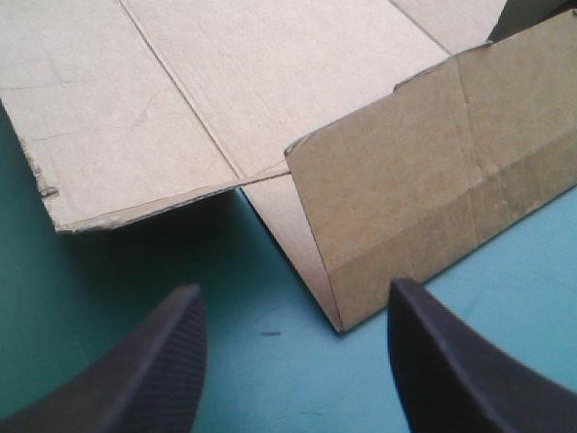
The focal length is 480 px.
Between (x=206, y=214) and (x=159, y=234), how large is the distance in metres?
0.03

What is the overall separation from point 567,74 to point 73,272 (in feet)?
0.87

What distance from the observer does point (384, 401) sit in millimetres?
219

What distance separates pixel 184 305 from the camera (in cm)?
10.4

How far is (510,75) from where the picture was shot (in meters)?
0.22

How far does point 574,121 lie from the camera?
25.1 cm

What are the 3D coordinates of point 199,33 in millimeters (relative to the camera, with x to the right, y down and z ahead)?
(-62, -128, 332)

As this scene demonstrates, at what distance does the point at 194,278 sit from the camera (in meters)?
0.25

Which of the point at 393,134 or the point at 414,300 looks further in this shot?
the point at 393,134

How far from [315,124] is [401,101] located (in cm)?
10.1

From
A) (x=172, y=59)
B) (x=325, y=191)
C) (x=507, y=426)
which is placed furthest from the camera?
(x=172, y=59)

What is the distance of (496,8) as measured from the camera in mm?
350

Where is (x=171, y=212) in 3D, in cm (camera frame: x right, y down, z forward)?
(-6.4, -0.3, 26.4)

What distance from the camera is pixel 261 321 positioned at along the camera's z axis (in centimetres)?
23.6

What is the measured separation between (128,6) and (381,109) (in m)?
0.24

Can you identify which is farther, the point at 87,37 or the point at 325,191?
the point at 87,37

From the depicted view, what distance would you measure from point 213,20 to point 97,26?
0.08 meters

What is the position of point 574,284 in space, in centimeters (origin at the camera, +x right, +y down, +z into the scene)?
(14.4, 3.4, 24.7)

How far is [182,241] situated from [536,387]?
20.5cm

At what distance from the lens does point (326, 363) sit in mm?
227

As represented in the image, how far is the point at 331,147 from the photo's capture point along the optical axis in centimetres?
19.0

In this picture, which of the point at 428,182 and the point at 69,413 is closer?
the point at 69,413

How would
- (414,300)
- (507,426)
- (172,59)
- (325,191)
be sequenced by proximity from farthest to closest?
(172,59) → (325,191) → (414,300) → (507,426)
